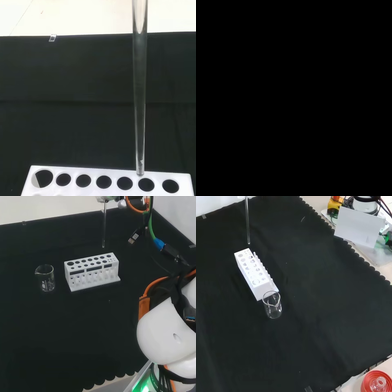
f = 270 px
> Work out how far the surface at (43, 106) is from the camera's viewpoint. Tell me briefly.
About 0.626 metres.
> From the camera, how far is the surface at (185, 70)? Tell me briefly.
Approximately 0.711 metres.
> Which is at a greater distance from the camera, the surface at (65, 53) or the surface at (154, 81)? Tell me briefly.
The surface at (65, 53) lies farther out.
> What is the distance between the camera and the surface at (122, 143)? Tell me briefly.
Depth: 0.536 metres.
